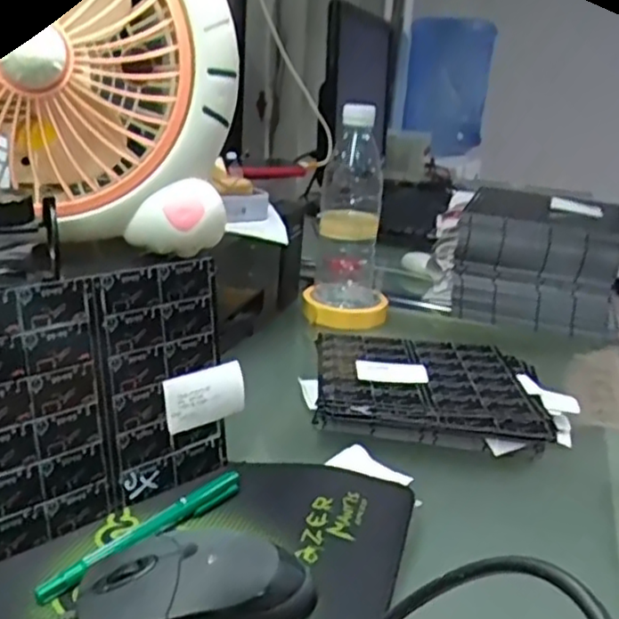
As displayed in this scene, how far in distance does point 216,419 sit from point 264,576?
0.438ft

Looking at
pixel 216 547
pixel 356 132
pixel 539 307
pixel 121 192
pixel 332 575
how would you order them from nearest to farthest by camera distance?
1. pixel 216 547
2. pixel 332 575
3. pixel 121 192
4. pixel 356 132
5. pixel 539 307

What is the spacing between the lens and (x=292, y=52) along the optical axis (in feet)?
5.429

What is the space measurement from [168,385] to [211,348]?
37 mm

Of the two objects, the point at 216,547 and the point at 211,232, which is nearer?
the point at 216,547

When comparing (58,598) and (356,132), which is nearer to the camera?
(58,598)

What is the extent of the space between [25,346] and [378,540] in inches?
8.68

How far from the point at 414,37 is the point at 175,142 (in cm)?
145.7

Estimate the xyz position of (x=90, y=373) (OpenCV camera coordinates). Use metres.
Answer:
(-0.123, 0.036, 0.388)

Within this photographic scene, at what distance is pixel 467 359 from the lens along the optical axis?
602 mm

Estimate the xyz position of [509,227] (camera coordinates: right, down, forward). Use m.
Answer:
(0.209, -0.086, 0.724)

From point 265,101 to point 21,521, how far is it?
1.461m

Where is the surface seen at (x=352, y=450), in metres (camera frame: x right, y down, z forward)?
(0.029, 0.095, 0.465)

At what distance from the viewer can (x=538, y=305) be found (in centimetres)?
74.9

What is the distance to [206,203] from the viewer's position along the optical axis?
47.5 cm

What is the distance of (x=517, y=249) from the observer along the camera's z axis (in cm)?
73.3

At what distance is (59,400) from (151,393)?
0.058 metres

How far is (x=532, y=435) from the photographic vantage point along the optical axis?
0.497 m

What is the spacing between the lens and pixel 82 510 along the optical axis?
0.399m

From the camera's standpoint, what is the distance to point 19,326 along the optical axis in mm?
355

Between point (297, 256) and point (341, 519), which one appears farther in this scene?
point (297, 256)

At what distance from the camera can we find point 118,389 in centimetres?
40.2

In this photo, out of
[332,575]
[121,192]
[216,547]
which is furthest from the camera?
[121,192]
